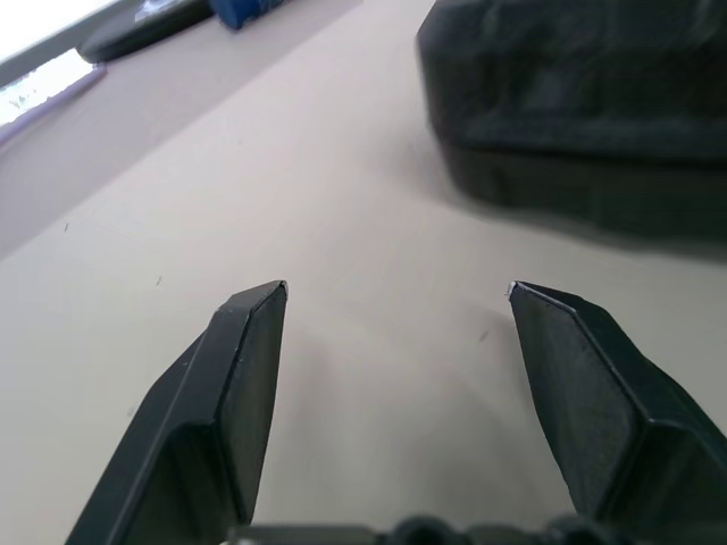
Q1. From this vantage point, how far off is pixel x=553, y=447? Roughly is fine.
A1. 0.08 m

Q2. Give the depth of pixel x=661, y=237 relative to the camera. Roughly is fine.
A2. 0.12 m

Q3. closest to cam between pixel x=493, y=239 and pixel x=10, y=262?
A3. Pixel x=493, y=239

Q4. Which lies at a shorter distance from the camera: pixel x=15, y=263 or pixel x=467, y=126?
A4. Pixel x=467, y=126

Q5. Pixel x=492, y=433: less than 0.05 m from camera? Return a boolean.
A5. False

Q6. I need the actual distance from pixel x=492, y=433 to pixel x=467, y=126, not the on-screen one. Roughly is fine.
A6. 0.09 m

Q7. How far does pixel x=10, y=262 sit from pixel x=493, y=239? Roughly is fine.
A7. 0.26 m

